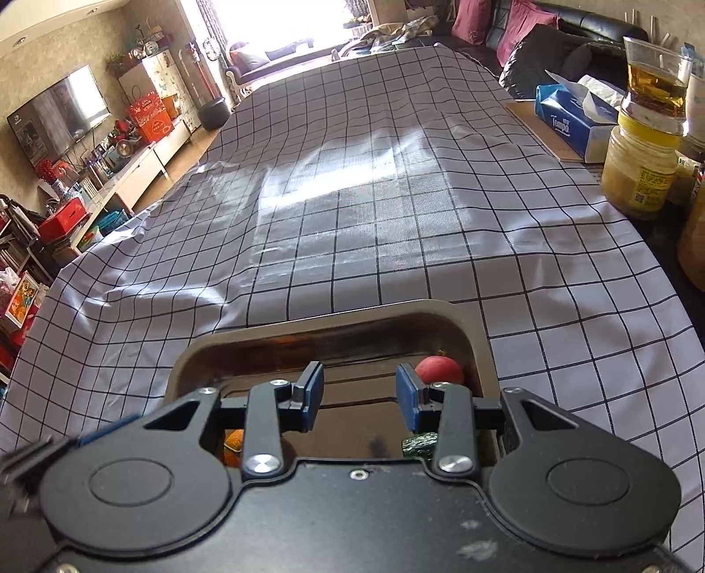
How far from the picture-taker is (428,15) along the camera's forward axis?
266.9cm

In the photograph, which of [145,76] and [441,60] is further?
[145,76]

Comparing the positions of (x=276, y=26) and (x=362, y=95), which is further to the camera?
(x=276, y=26)

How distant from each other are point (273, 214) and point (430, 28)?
3502mm

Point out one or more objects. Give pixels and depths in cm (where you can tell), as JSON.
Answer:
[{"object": "tray", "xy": [309, 326], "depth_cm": 24.0}, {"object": "tablecloth", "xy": [353, 199], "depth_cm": 35.9}, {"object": "orange", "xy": [234, 443]}, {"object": "blue tissue box", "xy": [569, 121], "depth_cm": 33.3}, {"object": "yellow-lidded jar", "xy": [639, 172]}, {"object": "red fruit", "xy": [441, 370], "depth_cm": 19.5}]

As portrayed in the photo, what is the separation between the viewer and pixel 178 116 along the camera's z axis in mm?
2910

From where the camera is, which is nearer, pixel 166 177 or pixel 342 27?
pixel 166 177

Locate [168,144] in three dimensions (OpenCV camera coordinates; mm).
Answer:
(-2038, -1525, 2785)

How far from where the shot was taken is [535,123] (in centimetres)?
41.4

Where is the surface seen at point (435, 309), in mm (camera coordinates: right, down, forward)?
(52, 14, 225)

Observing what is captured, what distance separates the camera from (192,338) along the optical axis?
30.6 cm

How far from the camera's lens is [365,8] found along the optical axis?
2.797m

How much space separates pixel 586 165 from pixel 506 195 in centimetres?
14.7

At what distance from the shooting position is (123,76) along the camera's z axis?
2.442 m

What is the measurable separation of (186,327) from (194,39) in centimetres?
429.1

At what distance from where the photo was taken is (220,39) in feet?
9.903

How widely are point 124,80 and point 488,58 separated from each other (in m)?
3.858

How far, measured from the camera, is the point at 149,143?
258.3 cm
